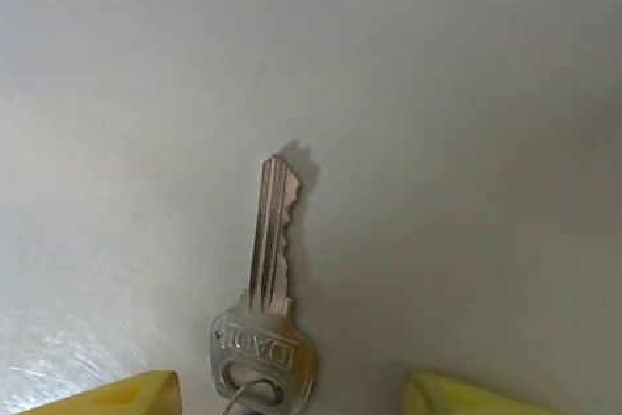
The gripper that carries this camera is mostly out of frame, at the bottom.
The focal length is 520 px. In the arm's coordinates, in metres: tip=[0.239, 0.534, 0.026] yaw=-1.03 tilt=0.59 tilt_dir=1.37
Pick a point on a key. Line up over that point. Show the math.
Key: pixel (256, 340)
Spot straight below the gripper: (303, 387)
Offset right in the picture ≈ -0.011 m
Offset up in the picture ≈ 0.008 m
Picture right, in the arm's axes = (cos(yaw), sin(yaw)) = (cos(-1.03), sin(-1.03)) = (0.515, -0.857)
Picture up, in the arm's axes = (-sin(yaw), cos(yaw)) = (0.857, 0.515)
Move = offset right × picture right + offset up × picture up = -0.011 × (0.515, -0.857) + 0.008 × (0.857, 0.515) = (0.001, 0.014) m
New position = tip + move = (0.239, 0.534) + (0.001, 0.014) = (0.240, 0.548) m
Length of the move = √(0.001² + 0.014²) = 0.014 m
Lined up before moving (within 0.02 m)? 0.014 < 0.02, so yes
